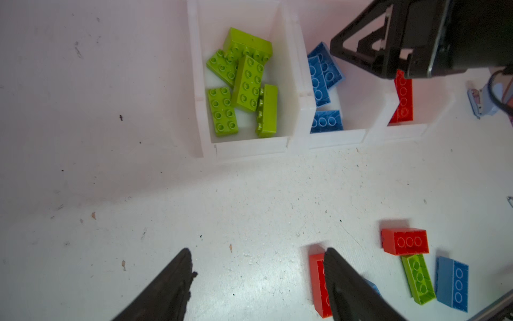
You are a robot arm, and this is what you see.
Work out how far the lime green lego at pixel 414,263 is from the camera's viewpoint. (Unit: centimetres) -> 28.1 cm
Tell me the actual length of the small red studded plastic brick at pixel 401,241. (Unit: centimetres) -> 6.9 cm
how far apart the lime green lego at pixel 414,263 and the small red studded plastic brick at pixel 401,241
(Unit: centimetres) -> 5.0 cm
